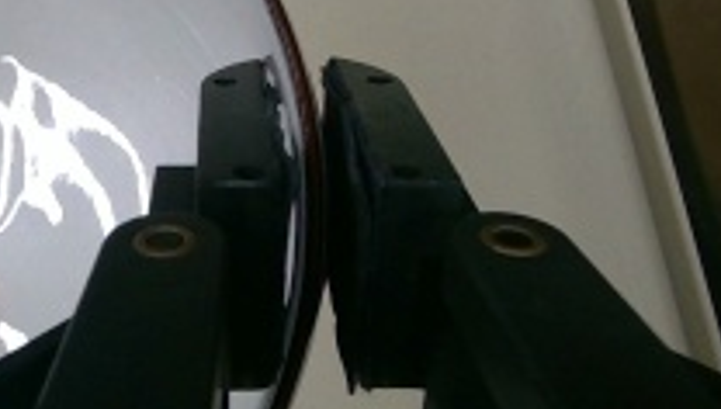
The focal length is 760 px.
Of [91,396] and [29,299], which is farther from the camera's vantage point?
[29,299]

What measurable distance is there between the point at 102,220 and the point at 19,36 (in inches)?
1.67

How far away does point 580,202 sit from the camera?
0.255m

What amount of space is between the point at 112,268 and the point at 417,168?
36mm

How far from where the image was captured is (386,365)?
9.1cm

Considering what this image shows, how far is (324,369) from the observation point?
0.260 m

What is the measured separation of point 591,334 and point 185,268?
0.120ft

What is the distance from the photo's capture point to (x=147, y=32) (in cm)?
13.9

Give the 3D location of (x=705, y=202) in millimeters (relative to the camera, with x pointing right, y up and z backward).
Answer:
(108, 1, -258)

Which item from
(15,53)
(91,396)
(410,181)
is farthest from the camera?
(15,53)

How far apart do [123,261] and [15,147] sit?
0.325 feet

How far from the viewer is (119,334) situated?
0.063m

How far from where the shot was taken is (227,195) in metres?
0.083

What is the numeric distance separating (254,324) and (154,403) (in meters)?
0.030

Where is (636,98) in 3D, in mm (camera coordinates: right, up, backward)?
(85, 34, -249)

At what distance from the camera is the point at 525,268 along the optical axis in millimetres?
75

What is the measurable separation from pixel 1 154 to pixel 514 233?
0.392ft

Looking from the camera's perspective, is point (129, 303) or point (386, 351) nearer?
point (129, 303)

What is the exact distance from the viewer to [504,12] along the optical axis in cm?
25.6

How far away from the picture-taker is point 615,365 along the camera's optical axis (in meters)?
0.065

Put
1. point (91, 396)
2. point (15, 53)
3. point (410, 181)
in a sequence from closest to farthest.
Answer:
point (91, 396) → point (410, 181) → point (15, 53)

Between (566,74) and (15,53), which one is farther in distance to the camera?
(566,74)

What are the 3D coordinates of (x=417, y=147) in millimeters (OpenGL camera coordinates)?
(6, 7, -91)
